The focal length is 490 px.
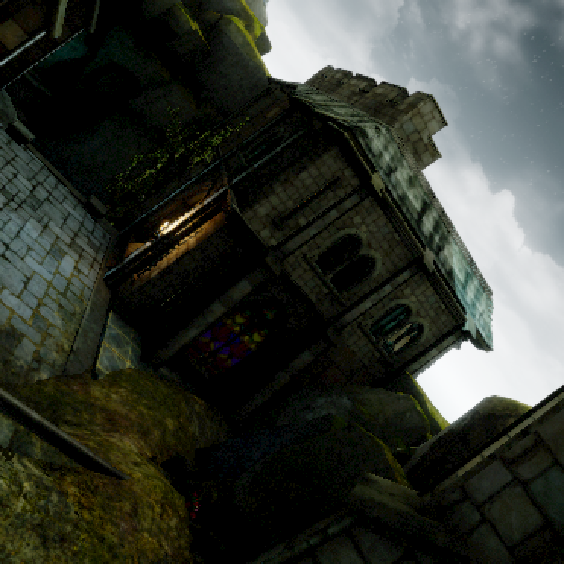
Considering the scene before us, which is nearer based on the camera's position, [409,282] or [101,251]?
[409,282]

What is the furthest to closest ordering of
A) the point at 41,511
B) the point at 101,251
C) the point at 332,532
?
the point at 101,251
the point at 41,511
the point at 332,532

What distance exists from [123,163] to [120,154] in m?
0.51

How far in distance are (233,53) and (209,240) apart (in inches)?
564

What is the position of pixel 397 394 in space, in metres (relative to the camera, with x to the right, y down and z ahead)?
(4.18, 3.86, 17.75)

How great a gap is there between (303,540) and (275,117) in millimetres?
18558

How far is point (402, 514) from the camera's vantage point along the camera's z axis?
424 cm

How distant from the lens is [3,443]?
26.2 feet

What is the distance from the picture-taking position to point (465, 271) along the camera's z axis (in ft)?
64.4

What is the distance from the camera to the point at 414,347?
1969 centimetres

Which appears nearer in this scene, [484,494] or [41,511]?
[484,494]

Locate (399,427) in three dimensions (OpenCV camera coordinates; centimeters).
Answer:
(399, 473, 1685)

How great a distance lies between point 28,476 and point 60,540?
0.98 meters

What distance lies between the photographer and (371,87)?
21715mm

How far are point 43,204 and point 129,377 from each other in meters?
7.27

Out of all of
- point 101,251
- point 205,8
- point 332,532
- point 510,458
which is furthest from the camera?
point 205,8

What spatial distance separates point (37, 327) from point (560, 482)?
13.0 m

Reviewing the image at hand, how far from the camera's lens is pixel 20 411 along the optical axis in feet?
27.4

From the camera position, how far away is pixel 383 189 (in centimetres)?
1587

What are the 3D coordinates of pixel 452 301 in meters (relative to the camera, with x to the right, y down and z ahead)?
(6.66, 0.68, 18.65)

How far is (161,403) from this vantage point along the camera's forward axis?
15264mm

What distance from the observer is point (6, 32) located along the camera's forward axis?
13721mm
